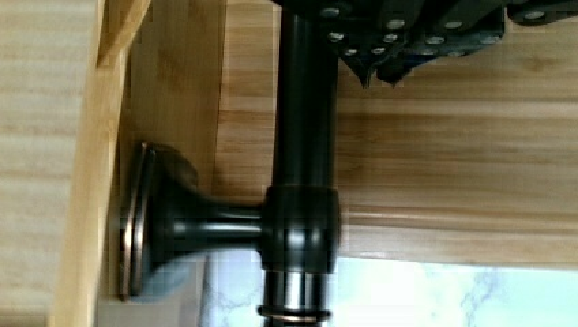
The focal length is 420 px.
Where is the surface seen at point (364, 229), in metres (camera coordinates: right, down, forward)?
(0.033, 0.033, 0.198)

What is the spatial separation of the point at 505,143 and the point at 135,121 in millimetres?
161

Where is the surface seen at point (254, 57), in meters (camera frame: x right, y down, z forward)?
(-0.021, -0.052, 0.215)

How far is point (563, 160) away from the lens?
19.2 cm

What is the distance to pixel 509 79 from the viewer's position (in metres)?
0.202

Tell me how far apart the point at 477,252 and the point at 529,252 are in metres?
0.022

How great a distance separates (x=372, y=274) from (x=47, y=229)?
0.161 metres

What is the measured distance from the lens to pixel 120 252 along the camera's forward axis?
0.117m

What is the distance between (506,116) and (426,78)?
4.1 cm

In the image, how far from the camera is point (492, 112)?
0.199 metres

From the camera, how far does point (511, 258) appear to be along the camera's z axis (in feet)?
0.623

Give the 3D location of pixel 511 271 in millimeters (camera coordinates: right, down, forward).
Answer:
(99, 52, 193)

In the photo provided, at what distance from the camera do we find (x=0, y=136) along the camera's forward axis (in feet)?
0.720

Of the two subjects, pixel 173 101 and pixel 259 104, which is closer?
pixel 173 101

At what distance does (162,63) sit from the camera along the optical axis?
0.144 metres

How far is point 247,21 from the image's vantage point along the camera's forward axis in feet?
0.718

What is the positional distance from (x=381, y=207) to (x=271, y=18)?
0.111 metres

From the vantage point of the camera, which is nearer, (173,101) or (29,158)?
(173,101)

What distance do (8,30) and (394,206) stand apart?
0.228 m

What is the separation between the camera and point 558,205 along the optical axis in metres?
0.190
